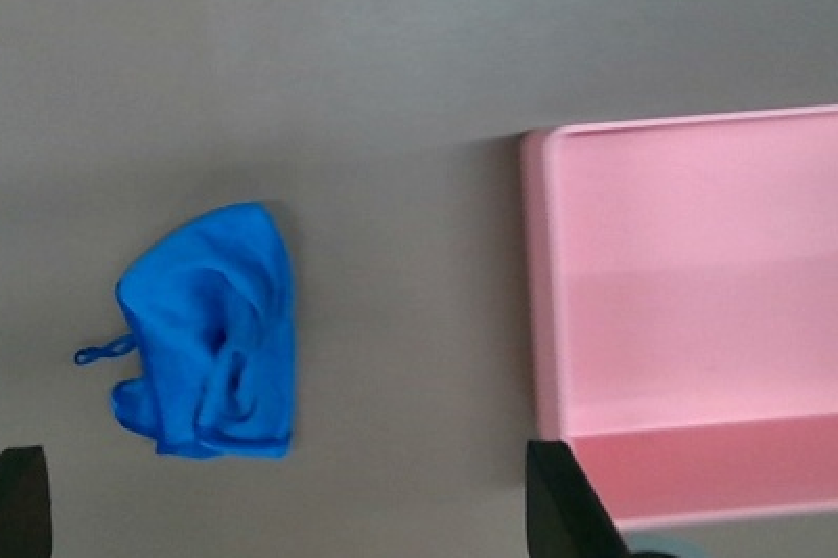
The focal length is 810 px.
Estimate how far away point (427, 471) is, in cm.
58.4
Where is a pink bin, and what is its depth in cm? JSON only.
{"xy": [770, 287], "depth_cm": 56.5}
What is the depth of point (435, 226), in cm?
56.2
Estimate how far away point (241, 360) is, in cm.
53.7
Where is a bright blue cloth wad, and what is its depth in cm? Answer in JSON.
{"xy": [207, 297], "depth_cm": 54.3}
